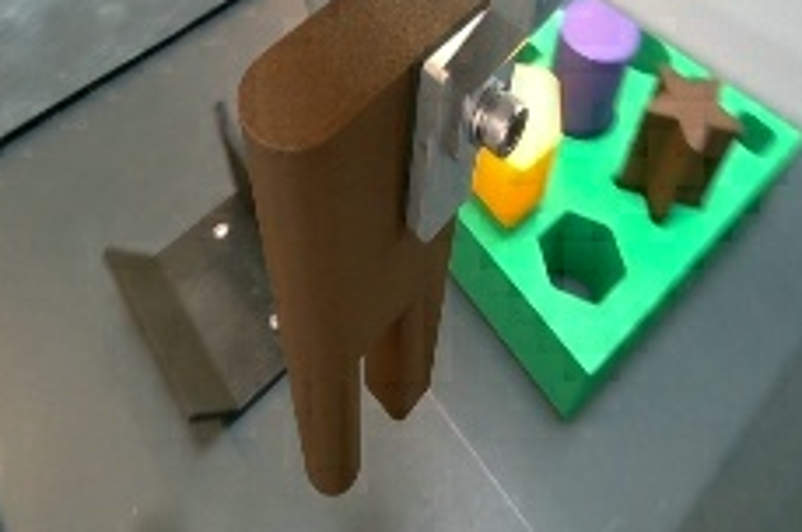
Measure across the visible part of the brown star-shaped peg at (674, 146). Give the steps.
Real size: about 4.8 cm
Edges: (639, 133), (718, 163)
Apparent size = sqrt((718 - 639)^2 + (163 - 133)^2) = 85 px
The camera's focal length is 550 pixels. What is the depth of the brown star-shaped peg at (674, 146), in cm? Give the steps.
Depth = focal length * real size / apparent size = 550 * 4.8 / 85 = 31.1 cm
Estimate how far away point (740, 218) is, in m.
0.389
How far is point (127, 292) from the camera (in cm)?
35.4
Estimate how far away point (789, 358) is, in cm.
35.5
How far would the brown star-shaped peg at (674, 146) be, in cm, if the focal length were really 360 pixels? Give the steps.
Depth = focal length * real size / apparent size = 360 * 4.8 / 85 = 20.3 cm
